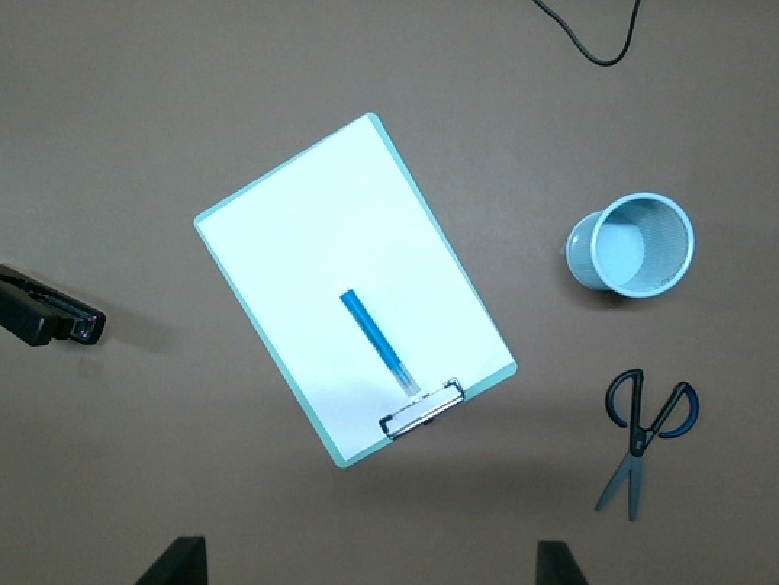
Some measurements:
[request] Are you pointing at the blue marker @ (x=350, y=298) closely enough that the miss is under 5 centimeters?
[reply] no
[request] Determine the axial distance between the fingertips and the blue marker. Report lengths in centimeters. Leave out the unit.
[reply] 42.5
